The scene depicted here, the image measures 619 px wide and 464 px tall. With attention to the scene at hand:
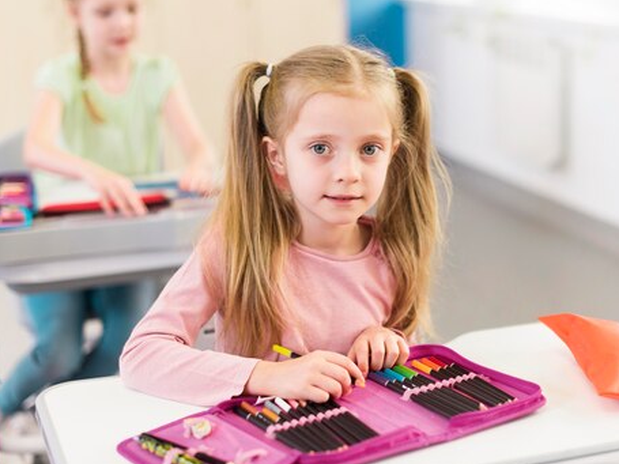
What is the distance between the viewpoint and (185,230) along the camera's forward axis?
6.99 ft

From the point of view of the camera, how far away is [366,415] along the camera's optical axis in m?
1.26

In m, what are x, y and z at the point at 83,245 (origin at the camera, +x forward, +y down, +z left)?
(2.08, 0.02, 0.39)

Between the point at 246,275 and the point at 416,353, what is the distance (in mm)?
226

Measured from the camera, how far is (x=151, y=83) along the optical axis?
110 inches

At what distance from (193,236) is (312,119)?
2.49 ft

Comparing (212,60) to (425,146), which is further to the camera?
(212,60)

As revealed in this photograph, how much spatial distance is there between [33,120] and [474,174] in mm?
3008

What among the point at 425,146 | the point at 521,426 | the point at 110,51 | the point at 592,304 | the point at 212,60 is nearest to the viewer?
the point at 521,426

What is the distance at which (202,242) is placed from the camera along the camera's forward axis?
1494 mm

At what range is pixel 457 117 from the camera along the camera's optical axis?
5.42 m

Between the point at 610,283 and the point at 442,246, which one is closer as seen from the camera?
the point at 442,246

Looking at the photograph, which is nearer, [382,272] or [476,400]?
[476,400]

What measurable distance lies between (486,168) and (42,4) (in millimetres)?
1975

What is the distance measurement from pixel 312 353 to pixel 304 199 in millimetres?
197

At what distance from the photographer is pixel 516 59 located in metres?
4.79

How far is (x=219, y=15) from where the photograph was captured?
5.02 m

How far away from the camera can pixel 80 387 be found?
140 cm

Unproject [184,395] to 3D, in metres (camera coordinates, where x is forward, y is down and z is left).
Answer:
(1.35, 0.18, 0.14)

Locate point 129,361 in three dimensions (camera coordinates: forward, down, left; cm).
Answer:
(139, 15, 21)

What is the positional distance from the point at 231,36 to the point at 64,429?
3.92 meters

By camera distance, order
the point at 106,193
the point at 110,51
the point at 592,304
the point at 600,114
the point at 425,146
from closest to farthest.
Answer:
the point at 425,146 → the point at 106,193 → the point at 110,51 → the point at 592,304 → the point at 600,114

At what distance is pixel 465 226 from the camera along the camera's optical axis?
14.9 feet
